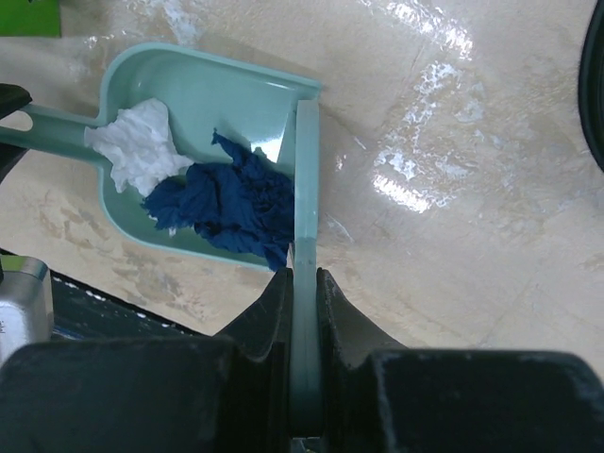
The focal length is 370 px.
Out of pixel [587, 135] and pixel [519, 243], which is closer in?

pixel [587, 135]

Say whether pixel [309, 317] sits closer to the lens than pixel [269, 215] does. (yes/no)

Yes.

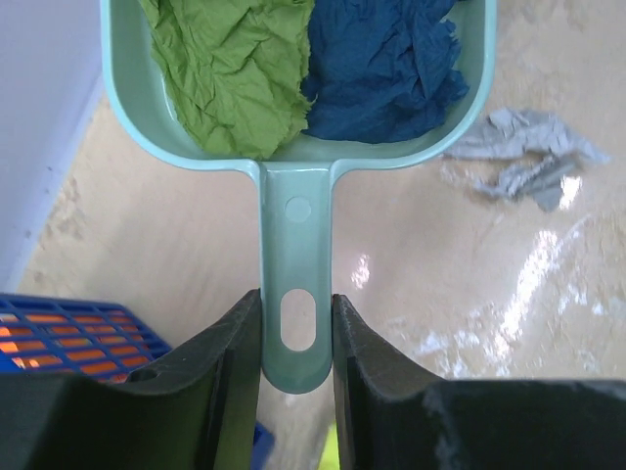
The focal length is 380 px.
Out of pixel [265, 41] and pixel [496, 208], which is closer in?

pixel [265, 41]

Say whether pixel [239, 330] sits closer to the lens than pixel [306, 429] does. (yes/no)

Yes.

